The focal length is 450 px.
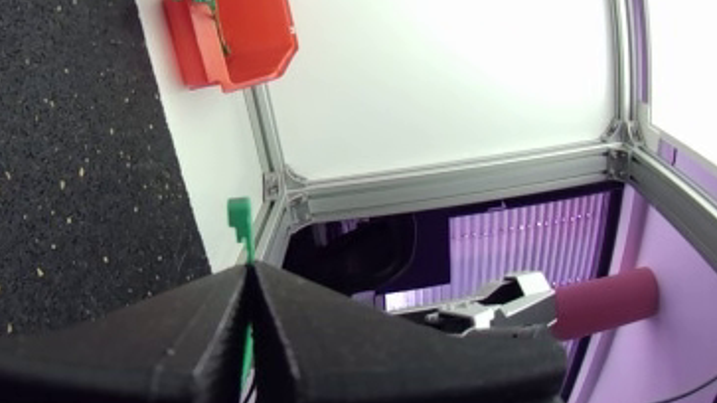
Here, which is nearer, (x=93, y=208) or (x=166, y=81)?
(x=93, y=208)

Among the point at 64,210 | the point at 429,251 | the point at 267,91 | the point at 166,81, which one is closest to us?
the point at 64,210

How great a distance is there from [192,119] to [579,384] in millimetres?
3533

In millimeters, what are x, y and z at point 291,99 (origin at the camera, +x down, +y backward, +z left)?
(-193, -826, 125)

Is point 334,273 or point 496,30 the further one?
point 334,273

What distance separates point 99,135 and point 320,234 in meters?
1.239

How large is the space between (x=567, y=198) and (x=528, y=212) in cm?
29.5

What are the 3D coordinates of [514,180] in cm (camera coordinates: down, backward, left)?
(-3.5, -86.9, -31.8)

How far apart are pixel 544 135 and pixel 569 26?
22.2cm

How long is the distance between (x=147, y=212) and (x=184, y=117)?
178 mm

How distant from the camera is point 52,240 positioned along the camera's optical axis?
24.6 cm

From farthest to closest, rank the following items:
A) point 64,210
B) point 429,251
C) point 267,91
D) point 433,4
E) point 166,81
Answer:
point 429,251, point 267,91, point 433,4, point 166,81, point 64,210

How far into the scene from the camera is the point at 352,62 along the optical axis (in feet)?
2.611

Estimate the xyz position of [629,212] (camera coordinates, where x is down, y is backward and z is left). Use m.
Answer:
(0.116, -2.503, -1.759)

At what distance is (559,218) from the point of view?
9.164ft

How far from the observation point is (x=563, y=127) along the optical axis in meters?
0.854

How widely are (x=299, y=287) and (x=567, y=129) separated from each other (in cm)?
90.8

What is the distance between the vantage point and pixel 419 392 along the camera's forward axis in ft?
0.136

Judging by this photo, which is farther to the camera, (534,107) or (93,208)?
(534,107)

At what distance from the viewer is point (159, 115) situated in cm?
41.7

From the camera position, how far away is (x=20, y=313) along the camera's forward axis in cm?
20.8

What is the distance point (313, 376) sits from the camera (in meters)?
0.042

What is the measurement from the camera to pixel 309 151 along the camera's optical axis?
87.3 cm
